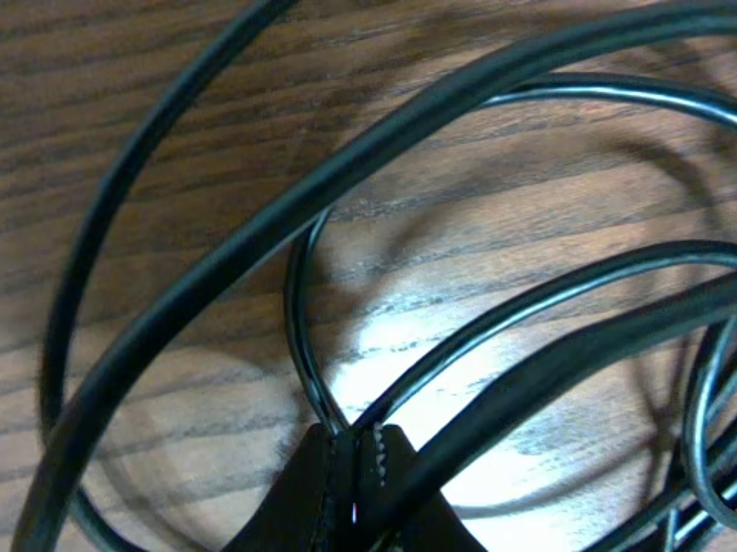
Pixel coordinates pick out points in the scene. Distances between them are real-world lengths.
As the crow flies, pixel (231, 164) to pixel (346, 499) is 63 mm.
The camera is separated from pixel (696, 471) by 122 mm.
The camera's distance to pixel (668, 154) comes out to 110 mm.
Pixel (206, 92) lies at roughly 91 mm from the camera.
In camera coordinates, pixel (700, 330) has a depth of 124 mm.
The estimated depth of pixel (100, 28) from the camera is 85 mm.
